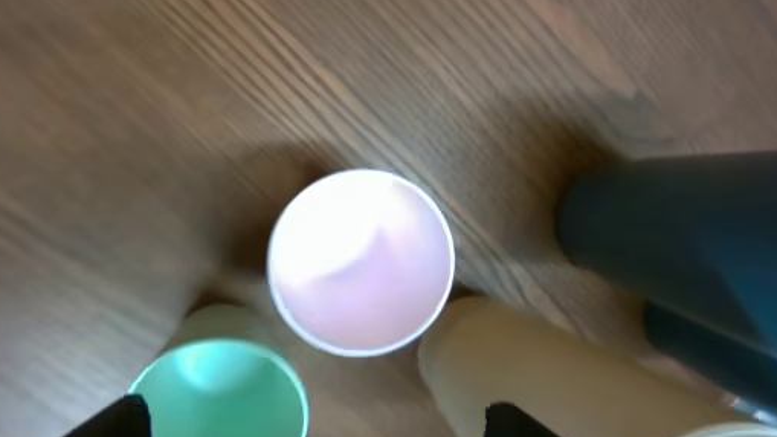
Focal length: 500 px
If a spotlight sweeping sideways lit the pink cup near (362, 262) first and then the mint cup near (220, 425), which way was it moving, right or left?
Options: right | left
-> left
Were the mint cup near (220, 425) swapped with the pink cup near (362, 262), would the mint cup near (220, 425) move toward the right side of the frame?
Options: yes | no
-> yes
